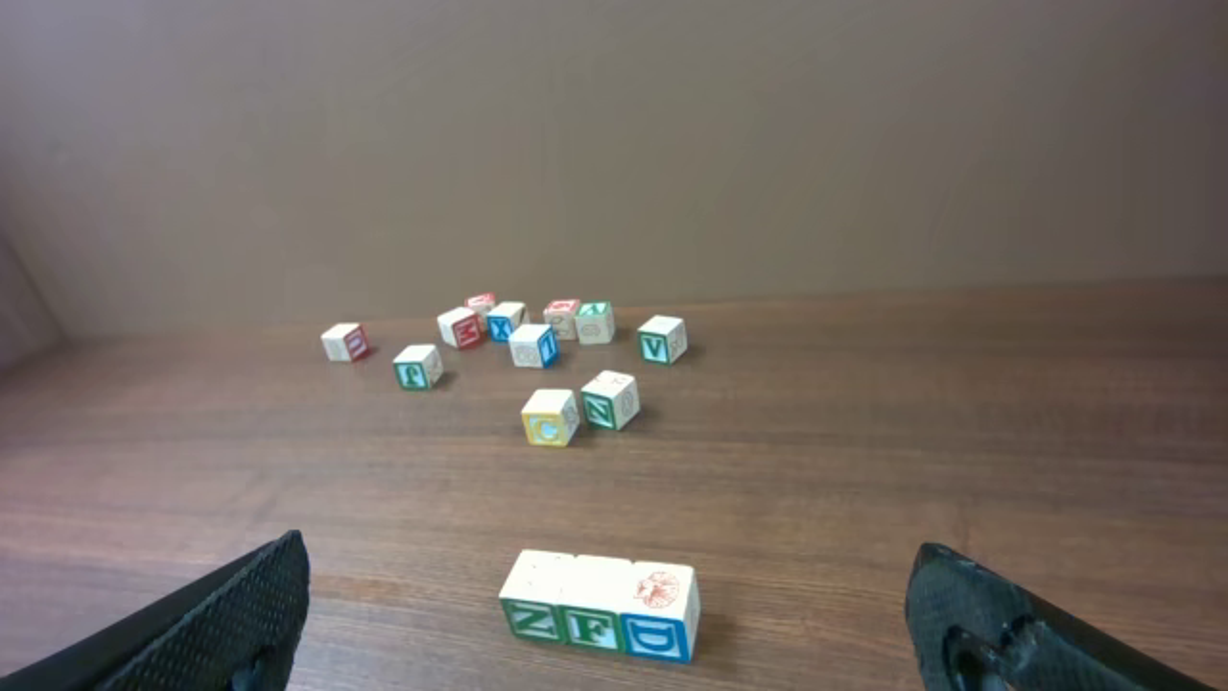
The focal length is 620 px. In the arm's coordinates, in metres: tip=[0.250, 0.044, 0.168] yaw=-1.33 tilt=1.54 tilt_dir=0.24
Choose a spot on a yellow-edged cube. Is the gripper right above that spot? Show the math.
Yellow-edged cube: pixel (551, 417)
Going straight down, the gripper lands: below the image
Gap right in the image ≈ -0.066 m
Gap up in the image ≈ 0.299 m
Image right, in the arm's axes = (cos(yaw), sin(yaw)) = (cos(-1.33), sin(-1.33)) = (0.238, -0.971)
Image up, in the arm's axes = (-sin(yaw), cos(yaw)) = (0.971, 0.238)
Move = gap right * image right + gap up * image up = -0.066 * (0.238, -0.971) + 0.299 * (0.971, 0.238) = (0.275, 0.135) m
New position = tip + move = (0.250, 0.044) + (0.275, 0.135) = (0.525, 0.179) m
Length of the move = sqrt(0.275^2 + 0.135^2) = 0.306 m
Lined up (within 0.02 m)? 0.306 >= 0.02, so no
